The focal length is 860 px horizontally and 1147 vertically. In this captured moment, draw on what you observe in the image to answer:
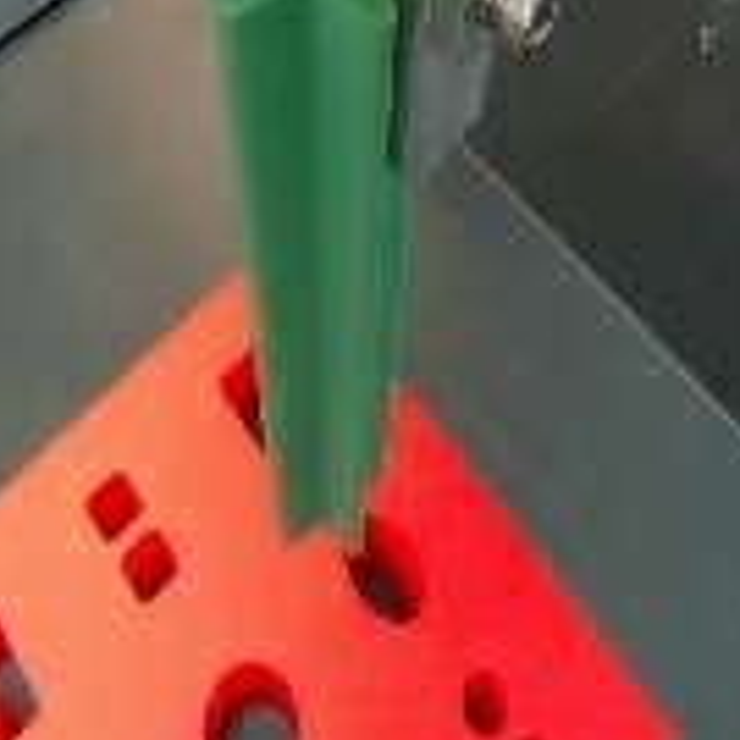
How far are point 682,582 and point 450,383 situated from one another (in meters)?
0.125

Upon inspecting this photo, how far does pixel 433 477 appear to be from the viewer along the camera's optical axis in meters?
0.367

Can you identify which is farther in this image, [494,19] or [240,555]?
[240,555]

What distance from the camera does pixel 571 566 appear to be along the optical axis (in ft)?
1.348

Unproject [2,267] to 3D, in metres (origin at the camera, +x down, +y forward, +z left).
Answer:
(-0.040, 0.447, 0.196)

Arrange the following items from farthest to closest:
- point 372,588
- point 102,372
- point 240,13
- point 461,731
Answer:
point 102,372
point 372,588
point 461,731
point 240,13

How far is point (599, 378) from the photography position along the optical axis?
1.464 ft

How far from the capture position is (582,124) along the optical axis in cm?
43.7

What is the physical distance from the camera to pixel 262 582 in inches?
13.68

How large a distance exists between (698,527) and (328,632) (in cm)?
18.9

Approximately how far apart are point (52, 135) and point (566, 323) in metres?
0.298

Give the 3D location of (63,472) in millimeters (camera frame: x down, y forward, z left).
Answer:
(32, 357, 128)

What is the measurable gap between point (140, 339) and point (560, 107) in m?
0.234

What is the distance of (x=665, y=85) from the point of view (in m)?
0.395

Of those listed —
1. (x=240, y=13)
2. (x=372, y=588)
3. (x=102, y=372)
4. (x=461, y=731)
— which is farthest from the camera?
(x=102, y=372)

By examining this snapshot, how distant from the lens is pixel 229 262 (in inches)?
17.99

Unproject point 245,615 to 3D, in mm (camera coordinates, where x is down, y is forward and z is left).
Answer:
(71, 342, 49)

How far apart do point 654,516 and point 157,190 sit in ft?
0.937

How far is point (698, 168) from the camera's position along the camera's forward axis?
1.313ft

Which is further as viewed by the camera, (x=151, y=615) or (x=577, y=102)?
(x=577, y=102)

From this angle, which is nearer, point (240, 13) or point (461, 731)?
point (240, 13)

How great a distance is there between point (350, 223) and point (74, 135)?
383 millimetres

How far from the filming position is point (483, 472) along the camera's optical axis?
1.392 ft
